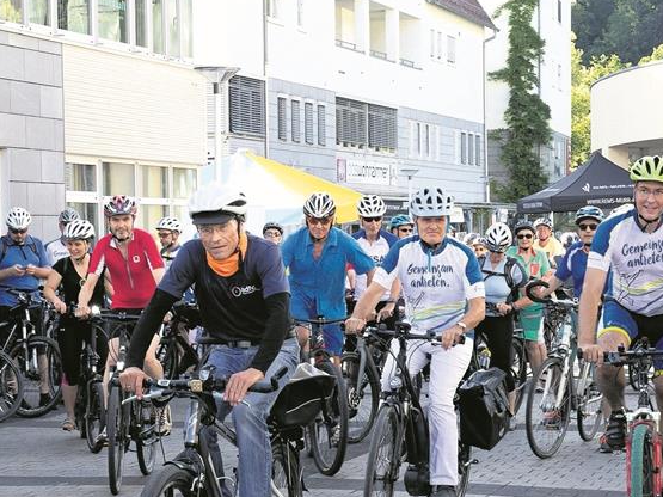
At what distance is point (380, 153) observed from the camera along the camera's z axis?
4802 cm

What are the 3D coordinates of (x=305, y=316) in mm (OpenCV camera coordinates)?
(-197, 507, 12709)

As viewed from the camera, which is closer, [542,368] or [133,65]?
[542,368]

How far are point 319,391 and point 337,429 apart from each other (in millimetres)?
4578

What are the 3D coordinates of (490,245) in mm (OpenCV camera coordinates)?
(1387, -26, 14815)

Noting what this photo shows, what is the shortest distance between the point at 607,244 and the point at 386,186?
38.2m

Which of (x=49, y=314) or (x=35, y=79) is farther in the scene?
(x=35, y=79)

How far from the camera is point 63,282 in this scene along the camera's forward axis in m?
14.1

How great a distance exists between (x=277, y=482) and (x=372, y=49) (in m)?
42.5

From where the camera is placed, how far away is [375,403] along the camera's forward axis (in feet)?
41.3

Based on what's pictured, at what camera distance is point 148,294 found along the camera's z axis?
12.4m

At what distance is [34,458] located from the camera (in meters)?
12.7

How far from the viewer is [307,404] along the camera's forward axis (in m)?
7.01

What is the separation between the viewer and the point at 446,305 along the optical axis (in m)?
9.42

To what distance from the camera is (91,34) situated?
80.3 ft

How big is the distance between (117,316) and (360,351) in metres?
2.03

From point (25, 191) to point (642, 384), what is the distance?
14997mm

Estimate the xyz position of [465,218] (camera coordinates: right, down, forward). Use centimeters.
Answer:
(457, -104, 5802)

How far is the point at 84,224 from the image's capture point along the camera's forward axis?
13724 millimetres

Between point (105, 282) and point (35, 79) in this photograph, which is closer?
point (105, 282)

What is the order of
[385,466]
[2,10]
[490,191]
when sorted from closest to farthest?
[385,466]
[2,10]
[490,191]

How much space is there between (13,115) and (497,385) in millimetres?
13821

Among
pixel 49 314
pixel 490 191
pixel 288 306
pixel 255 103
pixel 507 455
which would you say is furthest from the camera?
pixel 490 191
